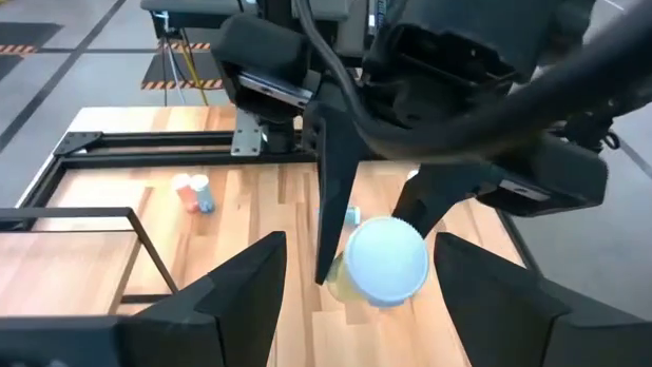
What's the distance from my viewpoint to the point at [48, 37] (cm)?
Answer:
261.5 centimetres
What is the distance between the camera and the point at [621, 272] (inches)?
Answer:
57.0 inches
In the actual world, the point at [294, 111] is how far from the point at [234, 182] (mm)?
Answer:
411 millimetres
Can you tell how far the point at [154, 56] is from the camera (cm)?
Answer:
251.7 centimetres
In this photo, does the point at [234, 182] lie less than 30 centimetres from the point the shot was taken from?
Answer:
no
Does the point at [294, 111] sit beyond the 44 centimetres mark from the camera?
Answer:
no
